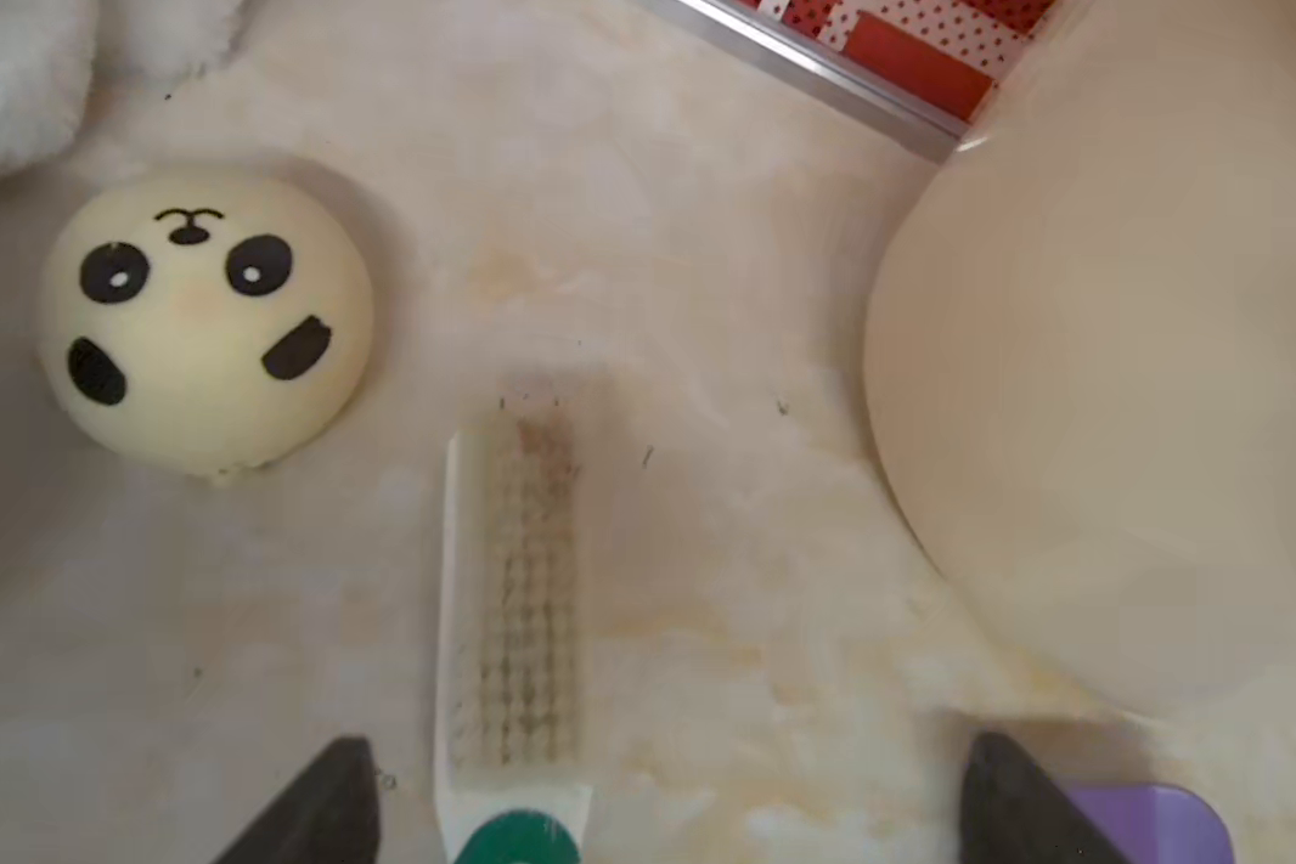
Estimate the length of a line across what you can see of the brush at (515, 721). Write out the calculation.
Actual size: about 3.4 cm
Endpoints: (432, 724), (583, 720)
Size in the image = sqrt((583 - 432)^2 + (724 - 720)^2) = 151 px
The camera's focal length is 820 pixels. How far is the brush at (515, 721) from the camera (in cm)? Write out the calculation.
Depth = focal length * actual size / size in the image = 820 * 3.4 / 151 = 18.5 cm
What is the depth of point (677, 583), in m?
0.219
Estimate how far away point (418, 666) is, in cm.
19.1
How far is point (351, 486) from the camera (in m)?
0.205
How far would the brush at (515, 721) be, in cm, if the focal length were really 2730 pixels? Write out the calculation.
Depth = focal length * actual size / size in the image = 2730 * 3.4 / 151 = 61.5 cm
